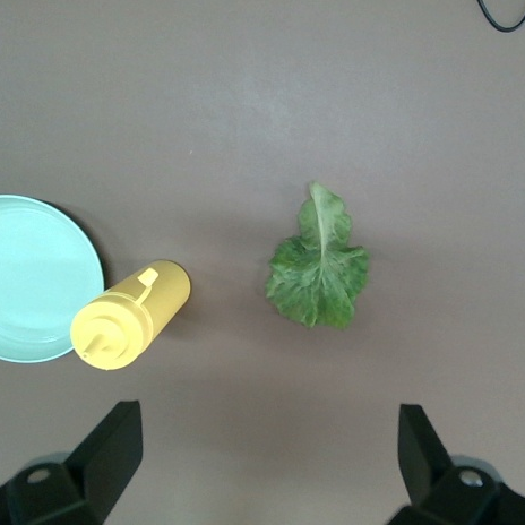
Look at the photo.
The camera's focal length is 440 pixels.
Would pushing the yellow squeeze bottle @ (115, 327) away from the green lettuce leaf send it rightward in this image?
No.
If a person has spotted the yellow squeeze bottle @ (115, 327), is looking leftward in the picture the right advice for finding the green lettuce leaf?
No.
